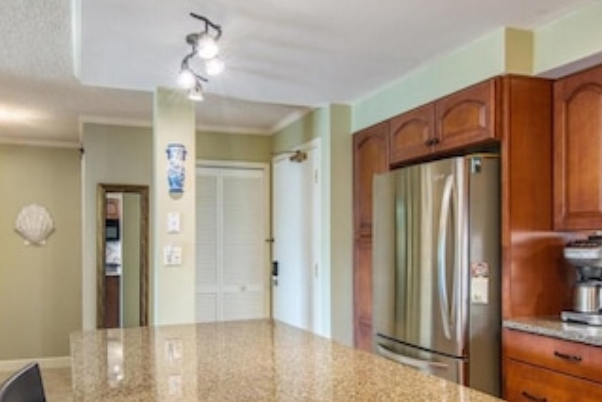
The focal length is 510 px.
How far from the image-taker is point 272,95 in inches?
143

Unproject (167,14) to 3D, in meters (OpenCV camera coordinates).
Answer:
(-0.61, -0.83, 2.32)

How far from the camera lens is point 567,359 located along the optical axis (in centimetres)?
222

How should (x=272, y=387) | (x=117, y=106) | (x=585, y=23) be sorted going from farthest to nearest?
(x=117, y=106) → (x=585, y=23) → (x=272, y=387)

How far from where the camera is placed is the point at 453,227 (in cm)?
268

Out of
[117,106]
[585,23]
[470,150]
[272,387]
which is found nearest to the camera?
[272,387]

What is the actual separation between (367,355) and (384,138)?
6.56 feet

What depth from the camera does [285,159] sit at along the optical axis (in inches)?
182

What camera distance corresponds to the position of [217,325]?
7.86 feet

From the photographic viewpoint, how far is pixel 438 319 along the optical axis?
8.92ft

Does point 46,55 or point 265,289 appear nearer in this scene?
point 46,55

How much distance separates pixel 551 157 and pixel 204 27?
1827 millimetres

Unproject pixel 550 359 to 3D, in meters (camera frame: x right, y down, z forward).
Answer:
(1.07, 0.70, 2.30)

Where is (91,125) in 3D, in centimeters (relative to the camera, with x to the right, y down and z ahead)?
(-191, -67, 454)

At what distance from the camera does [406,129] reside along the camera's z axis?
330cm

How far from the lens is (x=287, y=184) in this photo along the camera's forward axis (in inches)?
180

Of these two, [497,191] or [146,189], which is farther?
[146,189]

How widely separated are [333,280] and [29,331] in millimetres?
3358

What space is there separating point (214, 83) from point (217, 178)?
151 centimetres

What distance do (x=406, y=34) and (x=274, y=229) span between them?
8.17 ft

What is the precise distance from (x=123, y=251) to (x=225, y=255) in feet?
3.12

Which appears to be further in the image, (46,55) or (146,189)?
(146,189)

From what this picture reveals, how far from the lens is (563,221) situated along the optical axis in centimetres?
262
